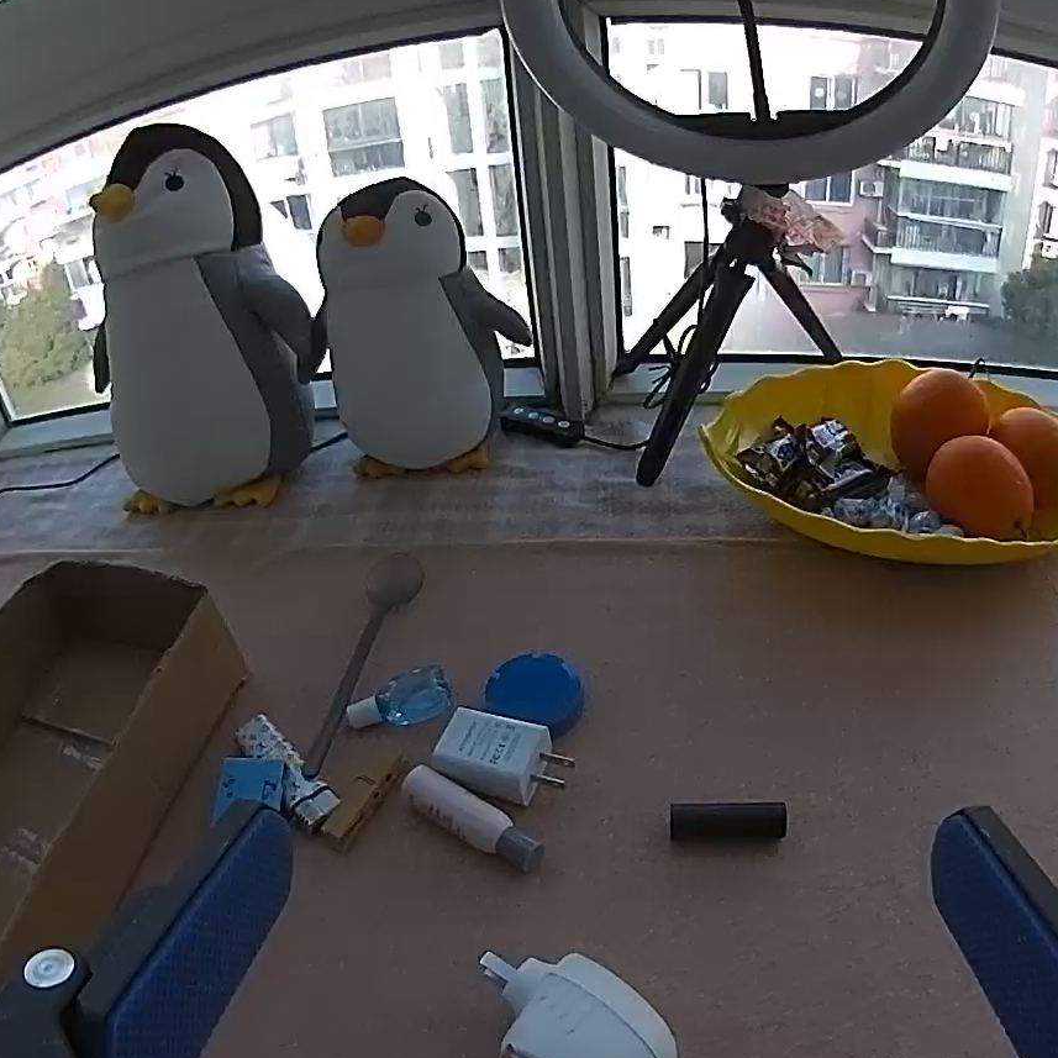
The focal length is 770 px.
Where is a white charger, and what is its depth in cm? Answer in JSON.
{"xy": [498, 757], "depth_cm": 33.9}
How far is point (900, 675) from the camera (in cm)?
38.9
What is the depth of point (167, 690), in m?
0.34
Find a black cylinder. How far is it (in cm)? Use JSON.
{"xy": [704, 819], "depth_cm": 32.1}
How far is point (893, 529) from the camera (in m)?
0.39
